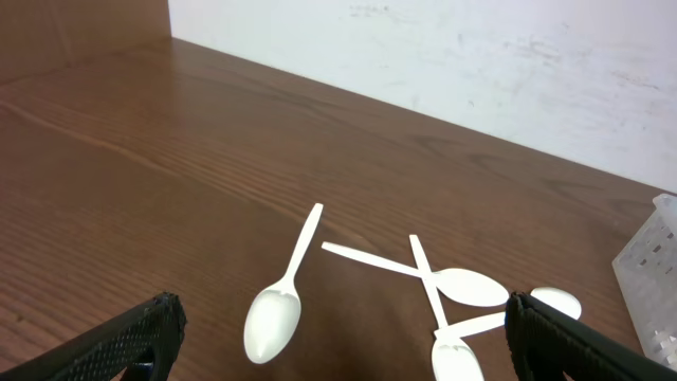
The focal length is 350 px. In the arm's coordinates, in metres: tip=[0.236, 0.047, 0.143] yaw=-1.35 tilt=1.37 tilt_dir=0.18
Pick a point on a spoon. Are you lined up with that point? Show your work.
Spoon: pixel (273, 313)
Spot straight below the gripper: below the picture
Offset right in the picture ≈ -0.020 m
Offset up in the picture ≈ 0.090 m
Picture right, in the arm's axes = (cos(yaw), sin(yaw)) = (cos(-1.35), sin(-1.35)) = (0.219, -0.976)
Picture up, in the arm's axes = (-sin(yaw), cos(yaw)) = (0.976, 0.219)
Move = offset right · picture right + offset up · picture up = -0.020 · (0.219, -0.976) + 0.090 · (0.976, 0.219) = (0.083, 0.039) m
Goal = tip + move = (0.236, 0.047) + (0.083, 0.039) = (0.319, 0.086) m
Length of the move = √(0.083² + 0.039²) = 0.092 m
Lined up (within 0.02 m)? 0.092 ≥ 0.02, so no
